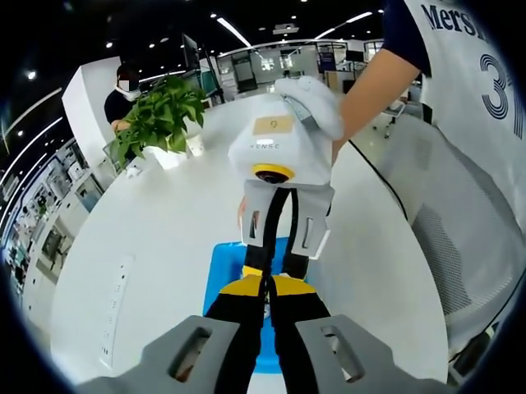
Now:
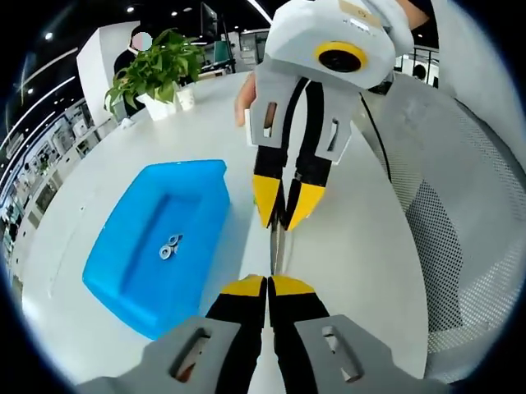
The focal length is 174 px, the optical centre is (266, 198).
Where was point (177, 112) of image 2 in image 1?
[187, 159]
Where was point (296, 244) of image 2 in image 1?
[354, 281]
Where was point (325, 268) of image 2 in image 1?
[375, 291]
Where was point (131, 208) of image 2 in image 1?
[216, 285]
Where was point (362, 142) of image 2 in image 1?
[375, 181]
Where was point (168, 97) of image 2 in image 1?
[181, 147]
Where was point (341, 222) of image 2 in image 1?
[377, 258]
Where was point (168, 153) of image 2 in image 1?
[207, 214]
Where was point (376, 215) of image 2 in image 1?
[398, 246]
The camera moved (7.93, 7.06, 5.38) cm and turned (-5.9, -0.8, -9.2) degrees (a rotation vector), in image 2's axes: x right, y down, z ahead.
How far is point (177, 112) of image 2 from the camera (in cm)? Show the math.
Match in image 1: (187, 159)
Lens distortion: too large to triangulate
Depth by eye: about 53.5 cm
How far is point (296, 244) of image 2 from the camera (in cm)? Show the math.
Match in image 1: (354, 281)
Lens distortion: too large to triangulate
Depth by eye: about 15.6 cm
